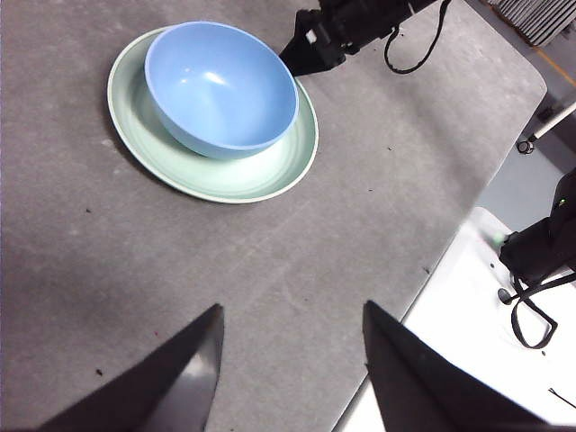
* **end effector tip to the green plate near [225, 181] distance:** 28 centimeters
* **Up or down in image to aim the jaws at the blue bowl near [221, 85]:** up
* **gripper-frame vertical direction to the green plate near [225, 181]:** down
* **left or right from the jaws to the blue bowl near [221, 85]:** left
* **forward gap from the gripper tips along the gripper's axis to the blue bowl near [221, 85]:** 36 centimeters
